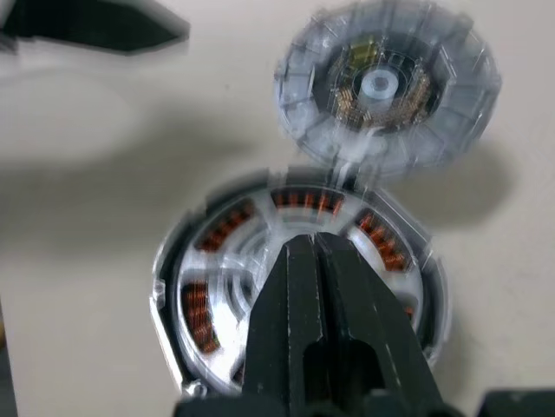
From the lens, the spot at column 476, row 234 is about 135 mm away.
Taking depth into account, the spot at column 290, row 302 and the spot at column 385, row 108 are 95 mm apart.
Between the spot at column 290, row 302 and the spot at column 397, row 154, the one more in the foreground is the spot at column 290, row 302.
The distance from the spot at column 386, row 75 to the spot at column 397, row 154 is 35 mm.
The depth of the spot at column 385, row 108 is 131 mm.
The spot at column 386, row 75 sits 134 mm from the camera.
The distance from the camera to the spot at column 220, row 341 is 100 mm.
